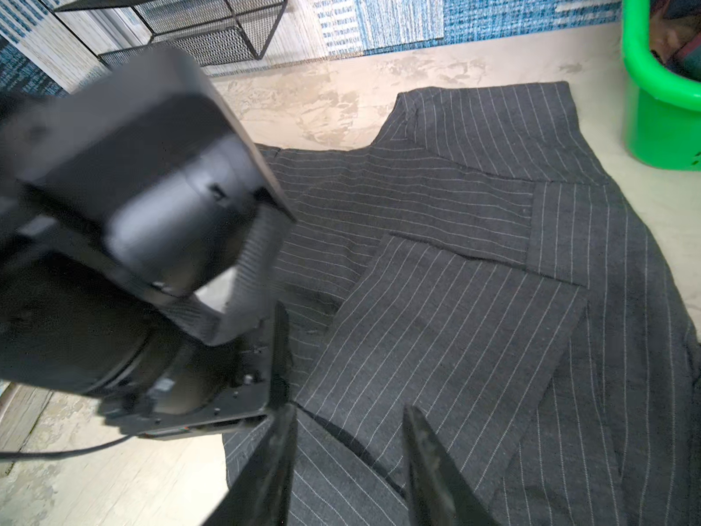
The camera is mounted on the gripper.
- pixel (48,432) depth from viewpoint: 36.1 cm
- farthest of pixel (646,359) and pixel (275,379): Pixel (646,359)
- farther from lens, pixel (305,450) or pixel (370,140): Pixel (370,140)
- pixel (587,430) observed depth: 20.5 cm
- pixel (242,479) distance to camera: 6.5 cm
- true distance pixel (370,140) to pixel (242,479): 38.4 cm
